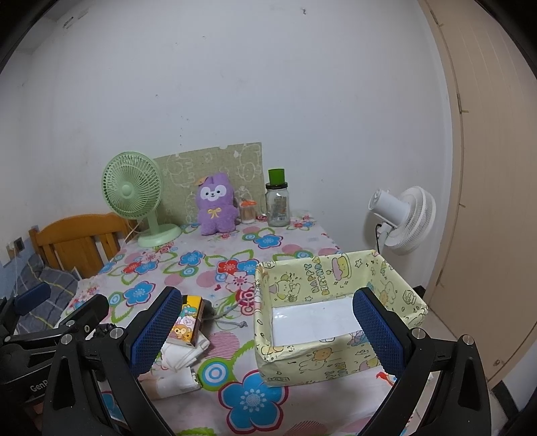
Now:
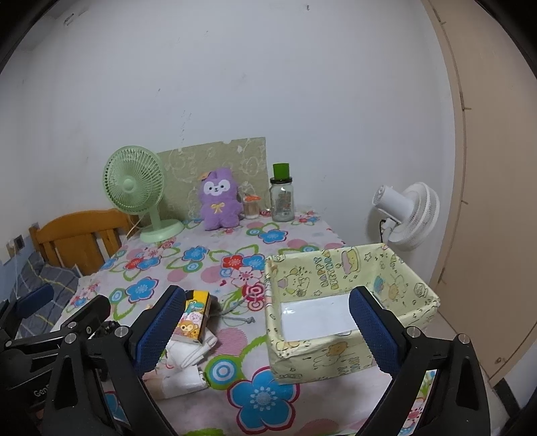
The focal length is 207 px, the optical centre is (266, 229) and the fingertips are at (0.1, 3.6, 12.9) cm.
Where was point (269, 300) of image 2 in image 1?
[257, 306]
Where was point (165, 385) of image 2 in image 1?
[160, 386]
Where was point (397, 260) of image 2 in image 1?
[387, 267]
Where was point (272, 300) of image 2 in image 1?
[261, 306]
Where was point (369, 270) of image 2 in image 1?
[360, 276]
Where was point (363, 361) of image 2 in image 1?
[350, 366]
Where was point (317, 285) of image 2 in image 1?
[308, 291]
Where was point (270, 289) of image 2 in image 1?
[259, 295]
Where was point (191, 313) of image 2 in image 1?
[184, 317]
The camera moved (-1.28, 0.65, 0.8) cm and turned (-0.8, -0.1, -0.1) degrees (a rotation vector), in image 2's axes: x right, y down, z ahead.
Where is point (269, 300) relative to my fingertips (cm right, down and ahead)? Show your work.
In image 1: (257, 306)
Lens distortion: small
Without the rotation = (257, 306) rotated by (0.8, 0.1, 0.1) degrees = (257, 303)
Disparity in x = 257 − 269 = -12 px
Pixels from centre = 257 − 266 = -9 px
Depth = (focal length × move right − pixels from centre × move ahead) ÷ disparity = (207 × (-1.28) − (-9) × 0.8) ÷ (-12) = (-264.96 − (-7.2)) ÷ (-12) = -257.76 ÷ (-12) = 21.5 cm
Right of the camera ≈ 0.3 cm
Down from the camera ≈ 7.6 cm
Offset = (right, down, depth) − fingertips = (0.3, 7.6, 21.5) − (0.1, 3.6, 12.9) = (0.2, 4.0, 8.6) cm
Between the fingers? no
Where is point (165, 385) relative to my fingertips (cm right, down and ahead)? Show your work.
In image 1: (160, 386)
Lens distortion: too large to triangulate
Depth by eye ≈ 18.2 cm
Right of the camera ≈ -12.8 cm
Down from the camera ≈ 19.6 cm
Offset = (right, down, depth) − fingertips = (-12.8, 19.6, 18.2) − (0.1, 3.6, 12.9) = (-12.9, 16.0, 5.3) cm
Between the fingers? no
